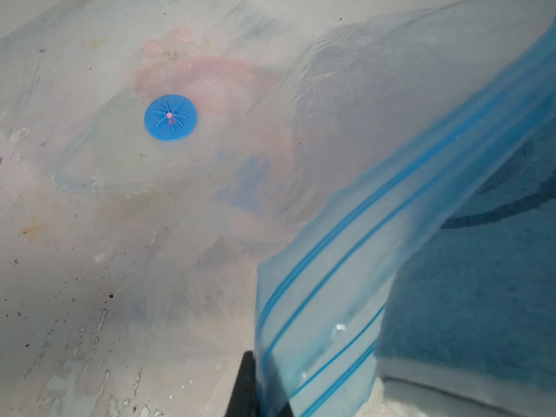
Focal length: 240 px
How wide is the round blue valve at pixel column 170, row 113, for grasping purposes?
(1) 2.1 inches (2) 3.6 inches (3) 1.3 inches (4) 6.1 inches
1

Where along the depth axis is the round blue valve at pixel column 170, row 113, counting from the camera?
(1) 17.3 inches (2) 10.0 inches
2

